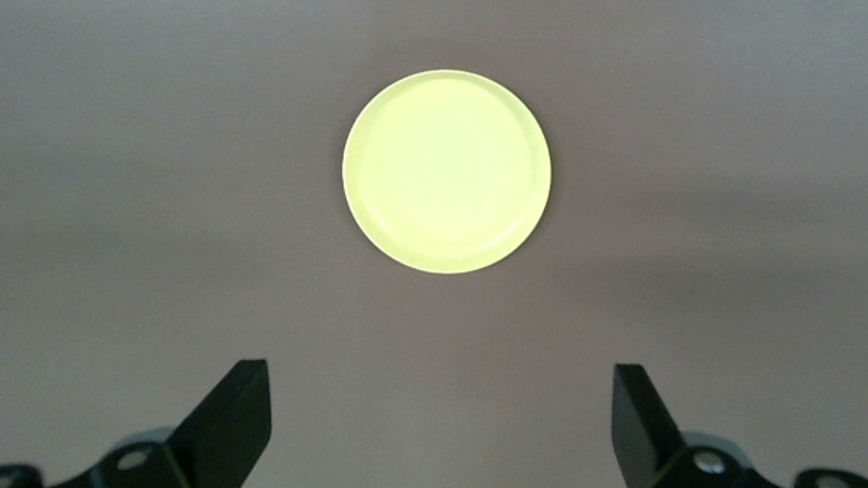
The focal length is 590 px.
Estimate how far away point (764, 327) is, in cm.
55.7
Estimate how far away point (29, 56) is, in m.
0.51
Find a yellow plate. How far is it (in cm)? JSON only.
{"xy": [446, 172], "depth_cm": 52.7}
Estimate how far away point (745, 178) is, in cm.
53.0
